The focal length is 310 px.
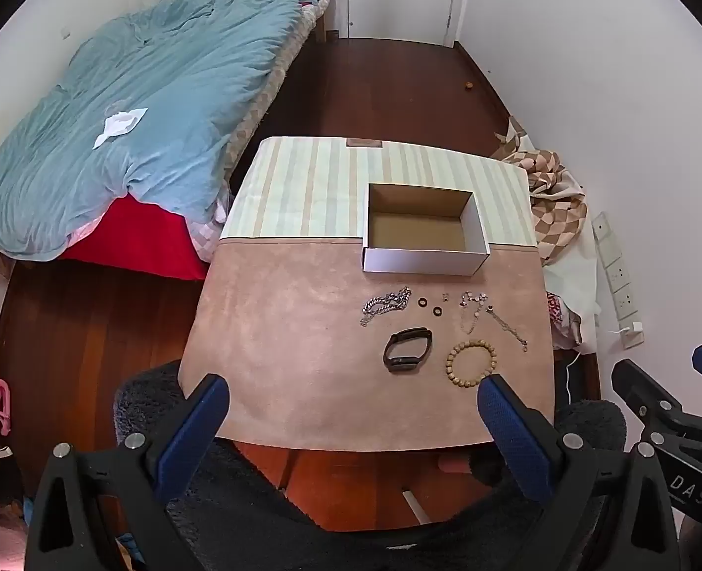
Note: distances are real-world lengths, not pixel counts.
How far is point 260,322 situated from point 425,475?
0.637m

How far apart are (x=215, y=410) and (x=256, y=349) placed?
0.332 metres

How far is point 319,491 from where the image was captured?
0.680 metres

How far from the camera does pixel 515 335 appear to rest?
1.388ft

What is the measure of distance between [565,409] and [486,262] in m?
0.292

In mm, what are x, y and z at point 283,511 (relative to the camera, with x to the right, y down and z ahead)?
(-85, 283, 298)

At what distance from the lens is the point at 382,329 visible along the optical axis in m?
0.427

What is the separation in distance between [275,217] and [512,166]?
1.735 ft

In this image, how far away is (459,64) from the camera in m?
1.704

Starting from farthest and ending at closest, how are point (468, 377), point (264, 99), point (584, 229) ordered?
point (584, 229) > point (264, 99) > point (468, 377)

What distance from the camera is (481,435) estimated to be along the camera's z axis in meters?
0.361

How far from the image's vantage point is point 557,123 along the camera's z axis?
0.900m

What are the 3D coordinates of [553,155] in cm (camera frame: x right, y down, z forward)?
(69.9, -45.0, 81.0)

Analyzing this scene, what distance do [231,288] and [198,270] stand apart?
31.9 centimetres

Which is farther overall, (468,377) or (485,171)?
(485,171)

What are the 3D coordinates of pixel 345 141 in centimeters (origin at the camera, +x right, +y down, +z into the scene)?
(-1.3, -30.5, 59.4)

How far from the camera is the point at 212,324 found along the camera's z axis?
42.5cm

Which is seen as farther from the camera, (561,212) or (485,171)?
(561,212)

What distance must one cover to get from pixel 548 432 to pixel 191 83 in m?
0.752

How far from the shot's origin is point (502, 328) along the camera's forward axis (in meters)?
0.428

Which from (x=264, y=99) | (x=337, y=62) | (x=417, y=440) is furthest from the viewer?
(x=337, y=62)

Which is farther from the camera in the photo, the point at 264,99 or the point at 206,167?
the point at 264,99

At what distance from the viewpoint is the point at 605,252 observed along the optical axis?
28.59 inches
